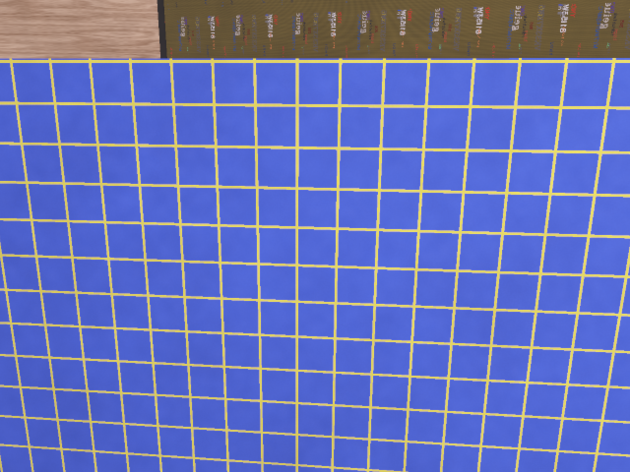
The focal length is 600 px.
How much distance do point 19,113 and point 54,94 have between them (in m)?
0.02

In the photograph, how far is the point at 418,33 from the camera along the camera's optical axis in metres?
0.53

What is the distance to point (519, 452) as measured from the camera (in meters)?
0.35

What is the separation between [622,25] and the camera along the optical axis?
47.0cm

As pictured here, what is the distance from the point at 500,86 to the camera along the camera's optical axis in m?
0.29

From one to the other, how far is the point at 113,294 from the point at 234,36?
0.35 meters

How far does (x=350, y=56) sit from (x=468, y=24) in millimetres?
108

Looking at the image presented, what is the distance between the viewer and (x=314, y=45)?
569 mm

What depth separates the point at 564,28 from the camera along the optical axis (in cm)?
48.6

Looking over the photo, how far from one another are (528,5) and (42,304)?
42.9 cm

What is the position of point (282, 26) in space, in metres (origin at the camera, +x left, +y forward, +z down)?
(0.032, 0.576, -0.203)

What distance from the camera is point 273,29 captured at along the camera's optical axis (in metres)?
0.58

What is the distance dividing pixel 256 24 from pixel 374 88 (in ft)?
1.08

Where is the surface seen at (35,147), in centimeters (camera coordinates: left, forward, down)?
(15.1, 31.9, -4.8)

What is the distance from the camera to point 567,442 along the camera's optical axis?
344 mm

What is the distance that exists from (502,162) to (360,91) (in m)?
0.08

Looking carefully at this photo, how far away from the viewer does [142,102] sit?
0.31 metres

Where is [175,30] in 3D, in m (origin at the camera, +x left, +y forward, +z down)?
(0.147, 0.622, -0.216)
